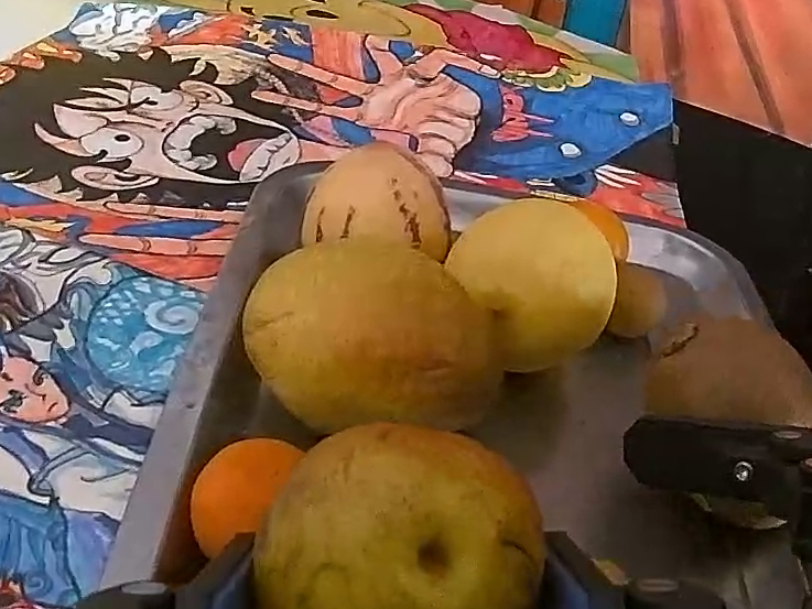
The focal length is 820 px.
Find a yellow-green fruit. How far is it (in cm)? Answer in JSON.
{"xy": [396, 555], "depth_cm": 11.4}
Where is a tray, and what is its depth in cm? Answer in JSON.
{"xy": [555, 426], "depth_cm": 24.6}
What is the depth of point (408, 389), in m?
0.201
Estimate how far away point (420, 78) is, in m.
0.435
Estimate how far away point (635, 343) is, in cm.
29.2
